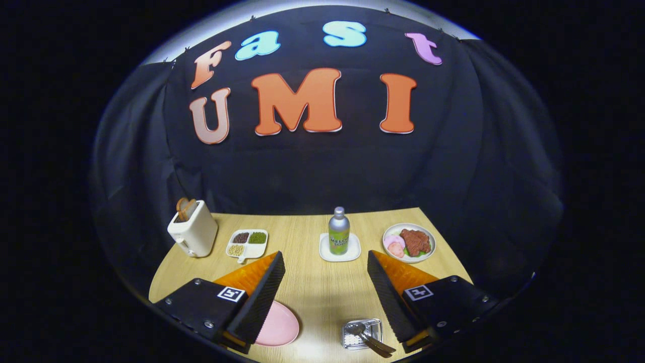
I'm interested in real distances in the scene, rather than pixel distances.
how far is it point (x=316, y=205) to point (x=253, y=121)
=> 0.522 metres
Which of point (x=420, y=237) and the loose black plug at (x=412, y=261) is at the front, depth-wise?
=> no loose black plug visible
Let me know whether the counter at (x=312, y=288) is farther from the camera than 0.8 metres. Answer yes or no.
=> no
